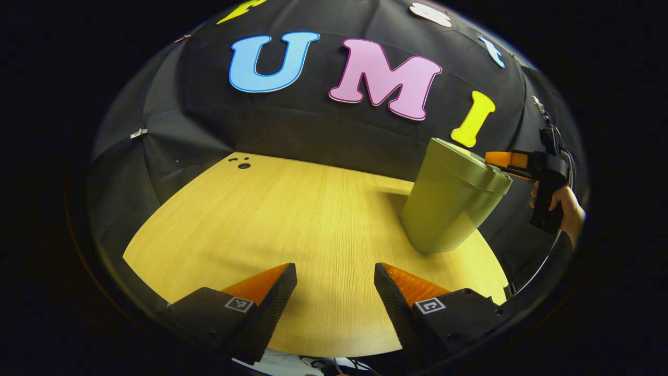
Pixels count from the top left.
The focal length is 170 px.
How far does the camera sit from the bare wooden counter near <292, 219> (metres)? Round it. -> From where the picture was taken, the bare wooden counter near <292, 219> is about 0.43 m away.
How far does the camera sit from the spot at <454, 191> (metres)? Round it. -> From where the picture was taken, the spot at <454, 191> is about 0.27 m away.
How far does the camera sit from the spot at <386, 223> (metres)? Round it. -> From where the picture was taken, the spot at <386, 223> is about 0.48 m away.
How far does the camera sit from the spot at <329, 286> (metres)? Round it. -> From where the picture was taken, the spot at <329, 286> is about 0.28 m away.
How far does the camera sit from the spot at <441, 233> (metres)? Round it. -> From where the picture was taken, the spot at <441, 233> is about 0.33 m away.
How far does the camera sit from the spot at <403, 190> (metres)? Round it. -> From where the picture was taken, the spot at <403, 190> is about 0.69 m away.
